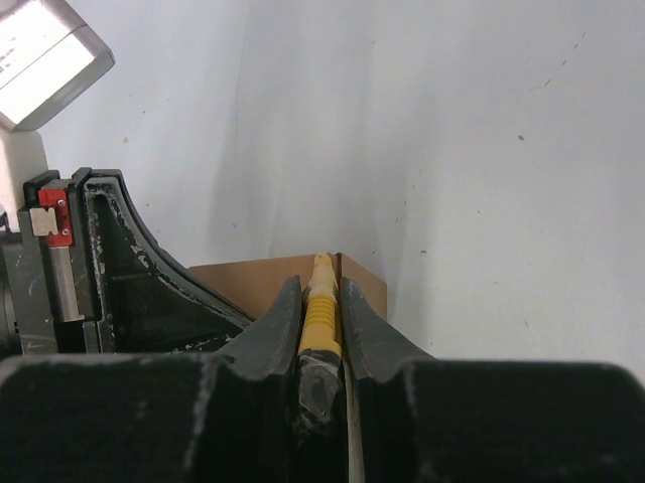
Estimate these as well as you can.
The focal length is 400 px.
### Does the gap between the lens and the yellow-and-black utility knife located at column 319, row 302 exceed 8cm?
Yes

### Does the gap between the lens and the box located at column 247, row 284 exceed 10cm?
Yes

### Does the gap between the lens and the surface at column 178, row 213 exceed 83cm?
No

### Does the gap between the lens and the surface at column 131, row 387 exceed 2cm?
Yes

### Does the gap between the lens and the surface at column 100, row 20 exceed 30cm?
Yes

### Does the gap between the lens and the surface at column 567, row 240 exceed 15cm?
Yes

